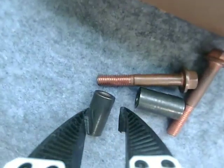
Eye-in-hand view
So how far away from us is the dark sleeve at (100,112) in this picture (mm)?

117 mm.

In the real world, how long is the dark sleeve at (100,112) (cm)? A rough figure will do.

3 cm.

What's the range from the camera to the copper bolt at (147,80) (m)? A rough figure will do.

0.12 m.

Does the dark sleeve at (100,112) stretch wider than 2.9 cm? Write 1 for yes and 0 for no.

0

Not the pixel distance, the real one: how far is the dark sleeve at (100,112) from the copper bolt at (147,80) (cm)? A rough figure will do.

4 cm.

